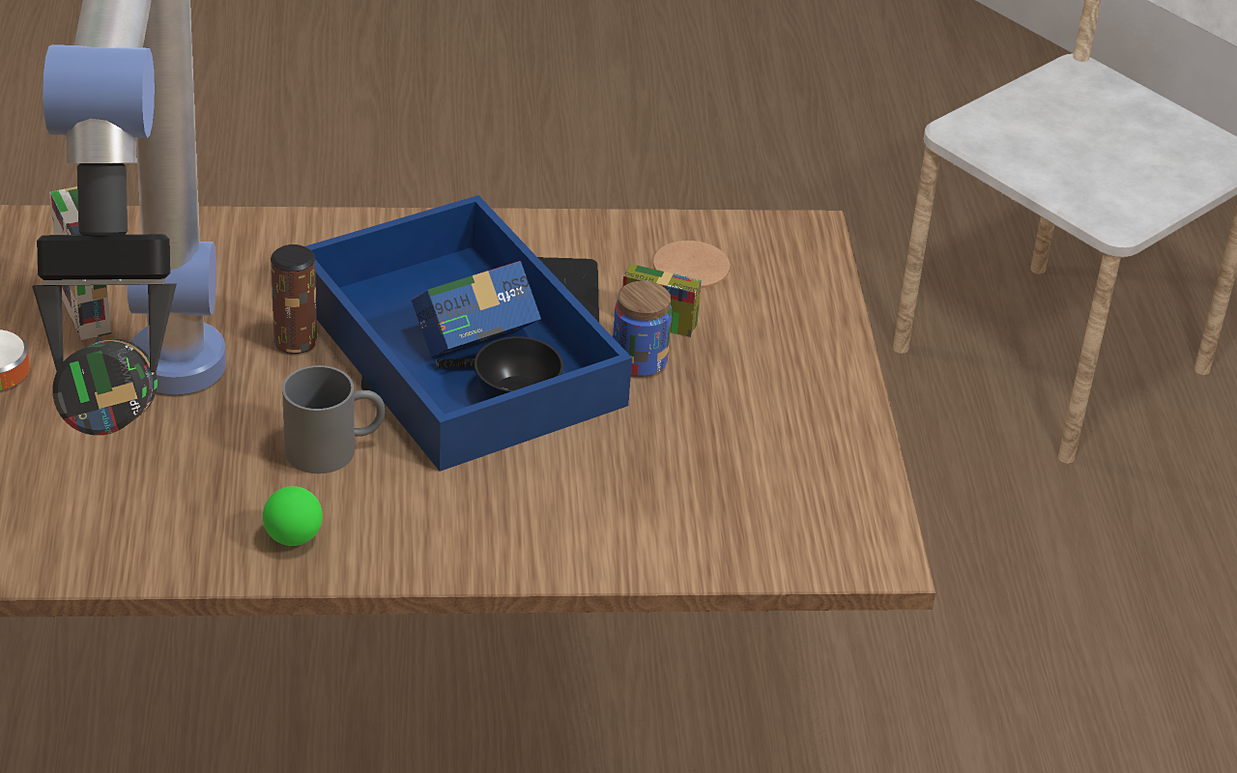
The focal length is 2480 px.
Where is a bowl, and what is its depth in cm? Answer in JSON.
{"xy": [515, 364], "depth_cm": 303.8}
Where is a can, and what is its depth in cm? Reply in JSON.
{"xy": [294, 299], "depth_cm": 300.0}
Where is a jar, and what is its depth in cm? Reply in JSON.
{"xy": [104, 386], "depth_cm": 237.9}
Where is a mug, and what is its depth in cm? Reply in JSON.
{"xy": [323, 418], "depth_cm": 283.8}
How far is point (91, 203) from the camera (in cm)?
240.9
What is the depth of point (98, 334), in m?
3.060
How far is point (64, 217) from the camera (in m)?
2.981
